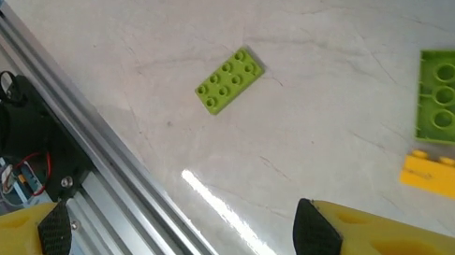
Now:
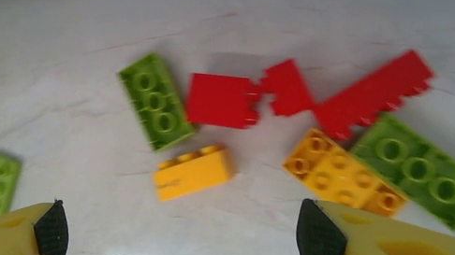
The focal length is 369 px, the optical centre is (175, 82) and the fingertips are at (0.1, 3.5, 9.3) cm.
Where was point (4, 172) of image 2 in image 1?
[249, 70]
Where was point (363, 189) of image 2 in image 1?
out of view
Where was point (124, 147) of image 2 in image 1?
[371, 113]
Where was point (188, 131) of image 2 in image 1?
out of view
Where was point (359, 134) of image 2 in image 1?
out of view
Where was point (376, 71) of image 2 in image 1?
out of view
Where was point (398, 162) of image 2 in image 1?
out of view
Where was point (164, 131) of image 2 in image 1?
[436, 126]
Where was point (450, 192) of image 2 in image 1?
out of view
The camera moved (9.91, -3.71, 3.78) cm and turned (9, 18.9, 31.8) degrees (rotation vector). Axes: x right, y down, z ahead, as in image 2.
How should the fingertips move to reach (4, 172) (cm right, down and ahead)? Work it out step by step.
Match in image 1: (249, 70)
Lens distortion: small
With the camera's turn undone = (249, 70) rotated by (-9, -18.9, -31.8) degrees = (131, 122)
Disparity in x = 131 - 4 = 127 px
Pixels from centre = 131 - 175 = -44 px
Depth = (focal length * move right - pixels from centre * move ahead) / disparity = (369 * 9.91 - (-44) * 3.78) / 127 = (3656.79 - (-166.32)) / 127 = 3823.11 / 127 = 30.1 cm
Right of the camera = (x - centre x) * depth / focal length = (4 - 175) * 30.1 / 369 = -13.9 cm
Down from the camera = (y - centre y) * depth / focal length = (172 - 82) * 30.1 / 369 = 7.3 cm
Offset = (right, down, depth) - fingertips = (-13.9, 7.3, 30.1) - (0.1, 3.5, 9.3) = (-14.0, 3.8, 20.8) cm
Is that point where the fingertips would close? no
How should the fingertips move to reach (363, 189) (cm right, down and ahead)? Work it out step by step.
Match in image 1: out of view, so can't triangulate
Depth by eye ~ 20.6 cm
Right of the camera = (x - centre x) * depth / focal length = (363 - 175) * 20.6 / 369 = 10.5 cm
Down from the camera = (y - centre y) * depth / focal length = (189 - 82) * 20.6 / 369 = 6.0 cm
Offset = (right, down, depth) - fingertips = (10.5, 6.0, 20.6) - (0.1, 3.5, 9.3) = (10.4, 2.5, 11.3) cm
Is that point where the fingertips would close? no
